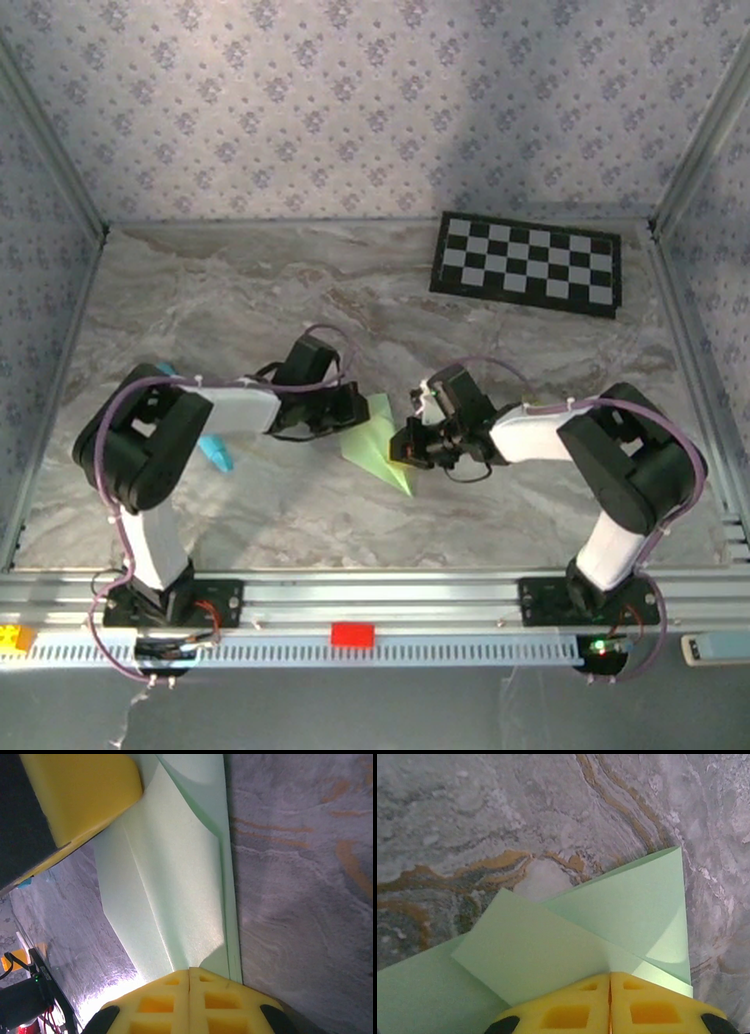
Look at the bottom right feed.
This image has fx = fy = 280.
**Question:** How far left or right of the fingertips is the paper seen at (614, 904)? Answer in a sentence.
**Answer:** The arm's lateral step to align the jaws with the paper seen at (614, 904) is 0.2 centimeters to the right.

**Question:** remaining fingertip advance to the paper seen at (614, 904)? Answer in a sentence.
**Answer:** Only counting the approach direction, the paper seen at (614, 904) is forward of the fingertip plane by 0.8 centimeters.

